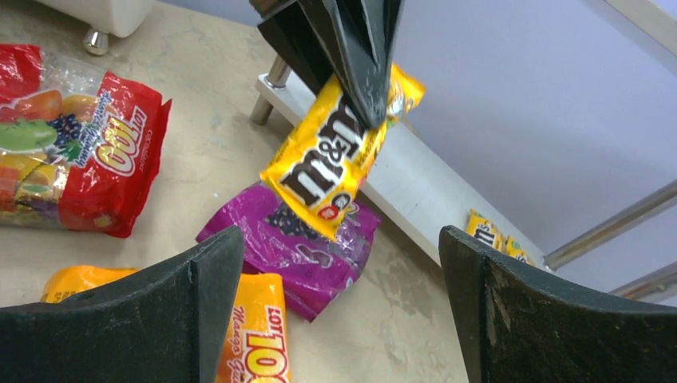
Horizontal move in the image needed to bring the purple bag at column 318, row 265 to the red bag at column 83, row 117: left.
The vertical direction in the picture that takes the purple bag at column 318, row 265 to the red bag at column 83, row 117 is up.
